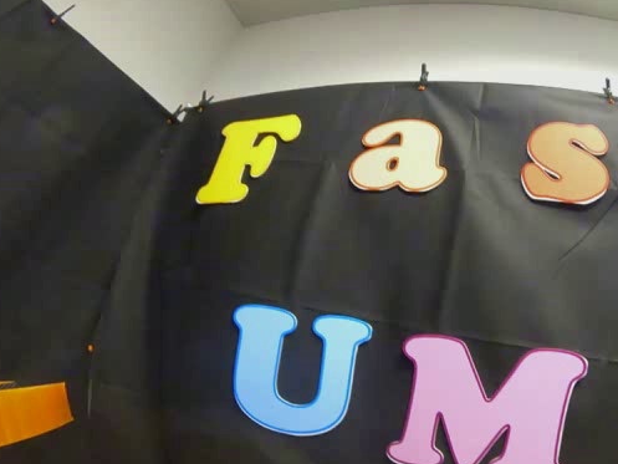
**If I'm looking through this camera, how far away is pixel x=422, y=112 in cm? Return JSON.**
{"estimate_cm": 97.2}

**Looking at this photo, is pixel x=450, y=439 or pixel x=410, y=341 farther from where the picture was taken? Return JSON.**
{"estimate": "pixel x=410, y=341"}

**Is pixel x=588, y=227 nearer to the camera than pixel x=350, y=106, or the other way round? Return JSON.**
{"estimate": "pixel x=588, y=227"}

